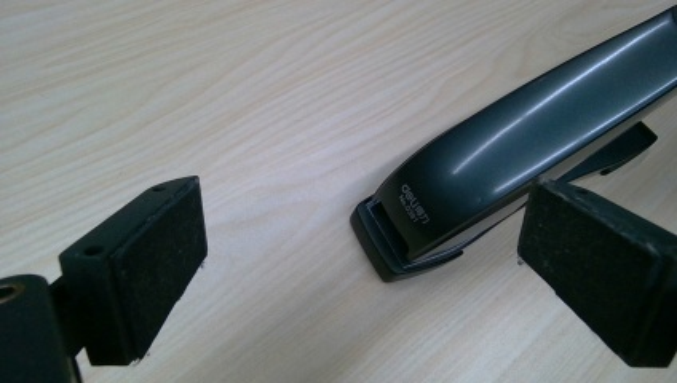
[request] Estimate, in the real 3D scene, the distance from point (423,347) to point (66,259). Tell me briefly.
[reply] approx 164 millimetres
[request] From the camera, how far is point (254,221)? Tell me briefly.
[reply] 199 millimetres, roughly.
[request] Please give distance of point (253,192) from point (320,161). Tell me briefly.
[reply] It's about 46 millimetres.
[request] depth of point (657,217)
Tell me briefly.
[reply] I'd say 231 millimetres.
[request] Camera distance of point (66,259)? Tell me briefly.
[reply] That's 60 millimetres.
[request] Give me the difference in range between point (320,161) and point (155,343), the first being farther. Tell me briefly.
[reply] 58 millimetres behind.
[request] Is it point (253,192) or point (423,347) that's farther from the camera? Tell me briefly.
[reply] I'd go with point (253,192).
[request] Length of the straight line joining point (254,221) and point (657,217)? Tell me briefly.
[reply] The distance is about 264 millimetres.
